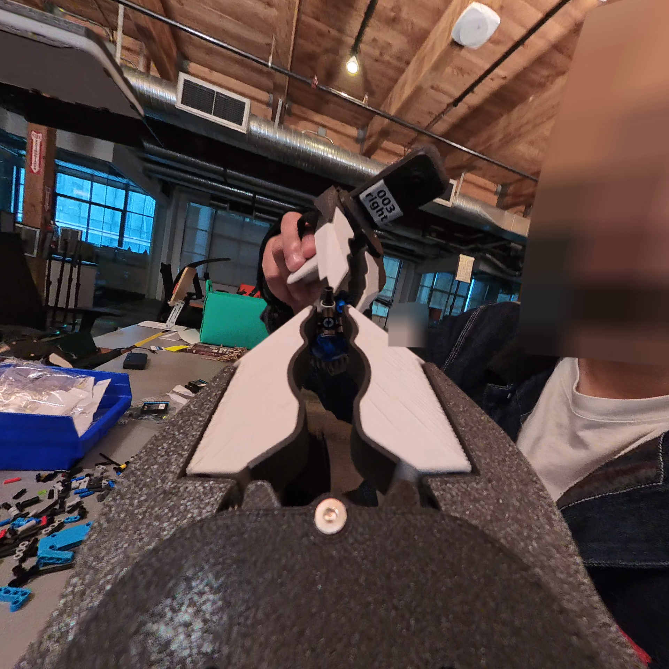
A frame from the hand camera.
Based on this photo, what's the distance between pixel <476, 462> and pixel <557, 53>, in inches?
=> 149.5 in.
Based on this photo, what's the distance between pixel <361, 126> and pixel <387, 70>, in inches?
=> 39.6 in.
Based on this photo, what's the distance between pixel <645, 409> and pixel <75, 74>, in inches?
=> 38.4 in.
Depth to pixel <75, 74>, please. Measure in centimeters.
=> 50.7 cm.
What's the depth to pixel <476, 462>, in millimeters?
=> 65 mm.
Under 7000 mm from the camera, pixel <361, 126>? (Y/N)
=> Y.
